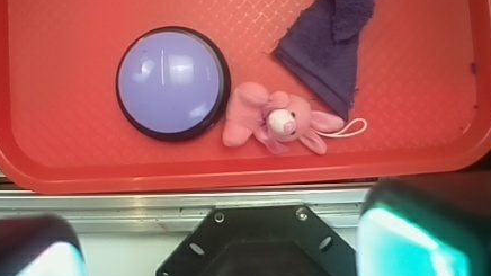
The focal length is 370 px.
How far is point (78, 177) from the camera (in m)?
0.274
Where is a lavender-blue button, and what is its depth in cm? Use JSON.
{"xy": [172, 80], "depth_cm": 25.4}
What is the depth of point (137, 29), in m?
0.287
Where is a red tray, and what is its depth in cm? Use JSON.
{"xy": [45, 103], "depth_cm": 28.3}
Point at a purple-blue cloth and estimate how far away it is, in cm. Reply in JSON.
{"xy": [332, 37], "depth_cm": 27.5}
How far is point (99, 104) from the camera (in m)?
0.284
